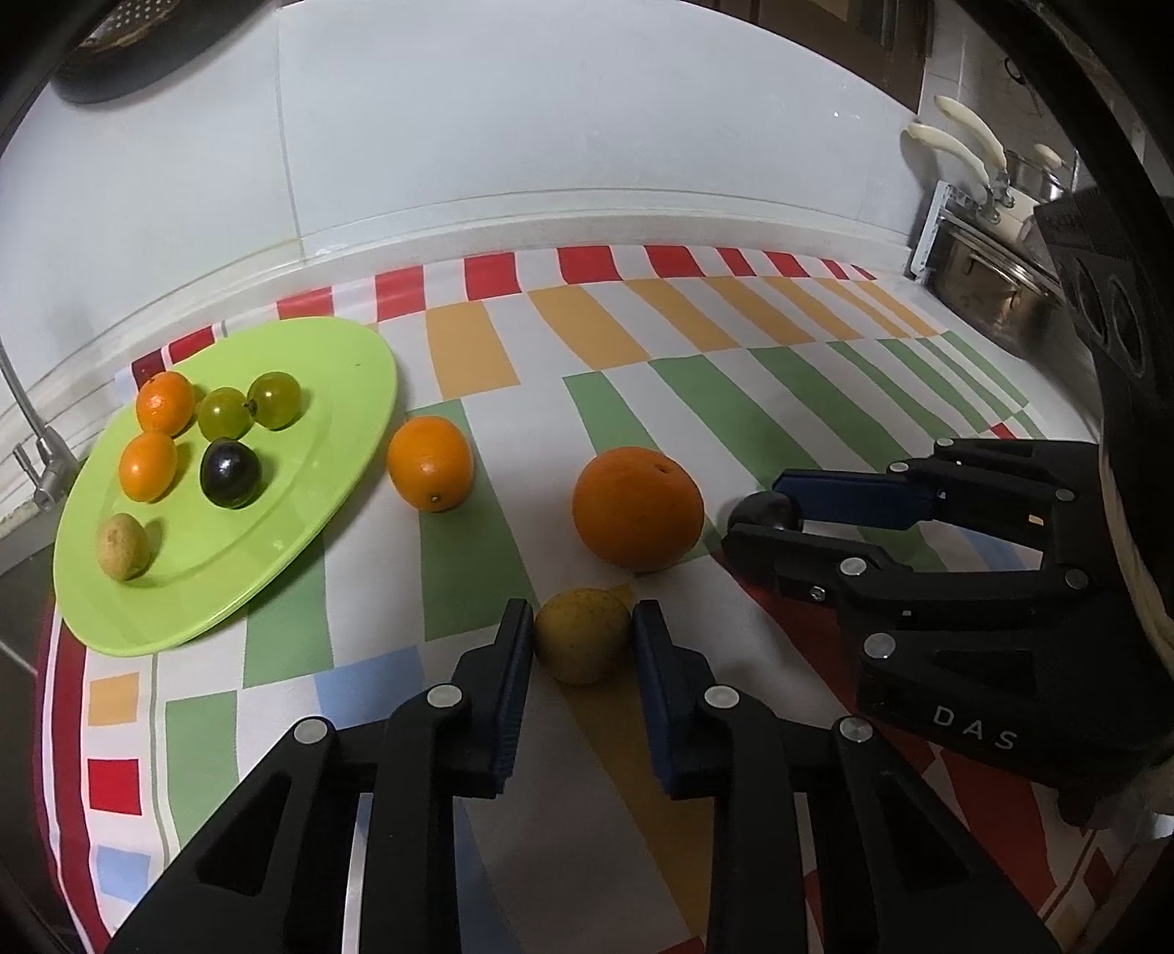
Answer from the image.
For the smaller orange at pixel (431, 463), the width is 0.030 m.
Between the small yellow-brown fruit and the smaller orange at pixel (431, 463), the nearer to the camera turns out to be the small yellow-brown fruit.
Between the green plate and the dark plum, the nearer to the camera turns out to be the dark plum.
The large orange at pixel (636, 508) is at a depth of 0.127 m.
